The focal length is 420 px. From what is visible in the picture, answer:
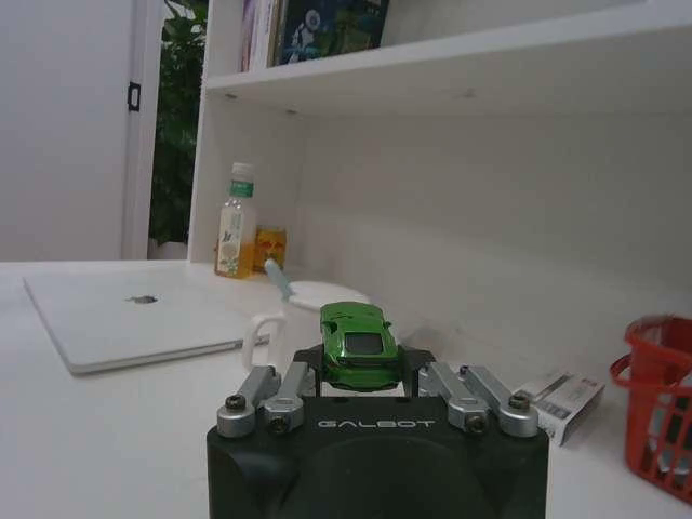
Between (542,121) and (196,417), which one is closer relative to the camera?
(196,417)

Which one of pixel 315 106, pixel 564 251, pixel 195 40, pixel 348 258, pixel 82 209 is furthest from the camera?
pixel 195 40

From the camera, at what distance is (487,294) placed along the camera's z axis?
621mm

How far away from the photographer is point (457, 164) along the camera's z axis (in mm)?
654

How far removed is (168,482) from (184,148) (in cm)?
243.2

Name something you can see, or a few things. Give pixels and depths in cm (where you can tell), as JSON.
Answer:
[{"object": "mug", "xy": [294, 309], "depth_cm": 37.1}, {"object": "car", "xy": [359, 344]}, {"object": "closed silver laptop", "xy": [131, 316], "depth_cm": 49.5}]

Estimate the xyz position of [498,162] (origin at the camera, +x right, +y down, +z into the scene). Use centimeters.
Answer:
(22.6, -14.3, 60.3)

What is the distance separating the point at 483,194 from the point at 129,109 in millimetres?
1879

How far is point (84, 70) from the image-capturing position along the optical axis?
180.9 centimetres

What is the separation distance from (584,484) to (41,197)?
2.174 metres

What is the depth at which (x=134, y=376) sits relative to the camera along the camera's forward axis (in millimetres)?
385

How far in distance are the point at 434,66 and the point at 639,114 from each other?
0.250 m

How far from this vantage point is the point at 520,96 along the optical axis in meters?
0.484

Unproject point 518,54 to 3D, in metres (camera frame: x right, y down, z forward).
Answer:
(0.149, -0.175, 0.353)

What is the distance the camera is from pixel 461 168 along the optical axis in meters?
0.651

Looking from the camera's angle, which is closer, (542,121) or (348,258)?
(542,121)

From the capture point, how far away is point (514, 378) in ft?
1.675

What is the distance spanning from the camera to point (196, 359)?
1.430 ft
